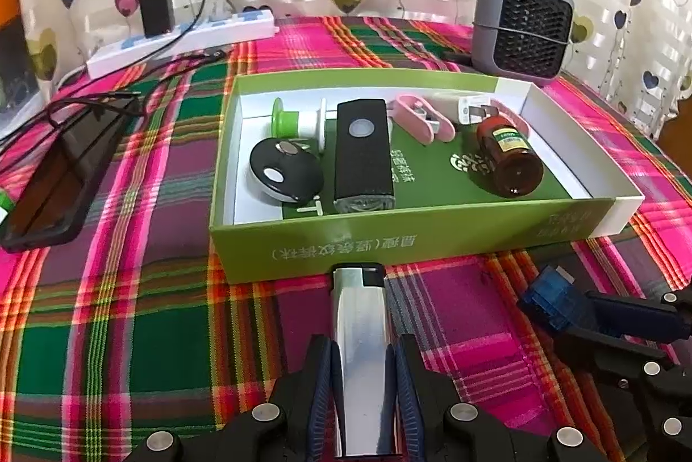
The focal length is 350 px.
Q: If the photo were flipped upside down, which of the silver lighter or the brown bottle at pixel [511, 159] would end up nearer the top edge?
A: the silver lighter
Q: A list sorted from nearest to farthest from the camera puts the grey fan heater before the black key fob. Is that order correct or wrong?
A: wrong
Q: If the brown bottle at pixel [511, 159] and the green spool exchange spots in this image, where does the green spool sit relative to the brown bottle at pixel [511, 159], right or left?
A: right
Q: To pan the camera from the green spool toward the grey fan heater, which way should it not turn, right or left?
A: left
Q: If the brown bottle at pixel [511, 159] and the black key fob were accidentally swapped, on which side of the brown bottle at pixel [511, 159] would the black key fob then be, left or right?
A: right
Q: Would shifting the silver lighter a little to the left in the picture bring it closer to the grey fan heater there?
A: no
